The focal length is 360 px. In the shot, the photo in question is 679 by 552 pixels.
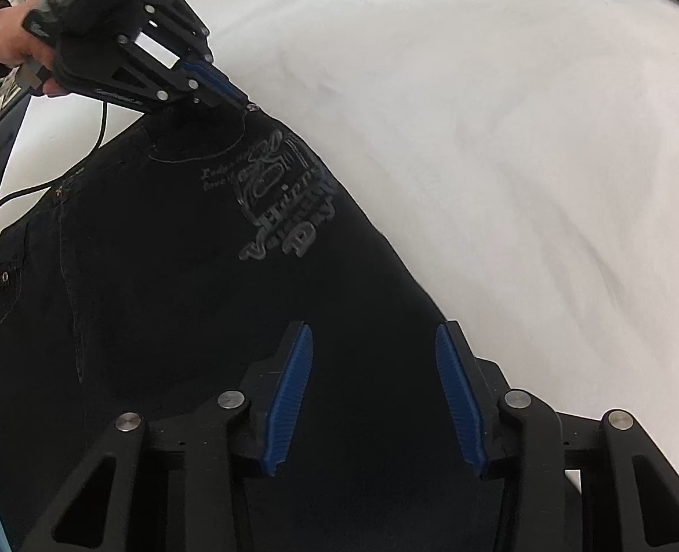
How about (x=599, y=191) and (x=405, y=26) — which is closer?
(x=599, y=191)

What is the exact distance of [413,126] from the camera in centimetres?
25.8

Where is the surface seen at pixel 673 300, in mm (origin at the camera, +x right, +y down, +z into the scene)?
(209, 23, 156)

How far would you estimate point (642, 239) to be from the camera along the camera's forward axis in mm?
177

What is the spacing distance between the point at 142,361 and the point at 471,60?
361mm

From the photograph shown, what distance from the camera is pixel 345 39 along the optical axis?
322 mm

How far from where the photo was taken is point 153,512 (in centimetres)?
6.2

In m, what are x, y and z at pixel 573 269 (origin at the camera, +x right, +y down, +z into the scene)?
(0.140, -0.001, 0.186)

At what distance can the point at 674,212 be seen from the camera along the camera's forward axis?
17.4 centimetres

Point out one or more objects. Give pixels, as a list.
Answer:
- cable [3, 201]

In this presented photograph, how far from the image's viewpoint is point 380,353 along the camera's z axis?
0.179 m

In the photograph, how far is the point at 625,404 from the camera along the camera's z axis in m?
0.147

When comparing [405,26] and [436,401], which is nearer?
[436,401]

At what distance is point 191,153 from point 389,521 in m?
0.263

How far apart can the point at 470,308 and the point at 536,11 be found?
0.370 meters

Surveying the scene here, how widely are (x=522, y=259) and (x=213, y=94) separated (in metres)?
0.231

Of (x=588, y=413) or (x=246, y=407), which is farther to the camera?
(x=588, y=413)

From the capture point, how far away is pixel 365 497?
15.3cm
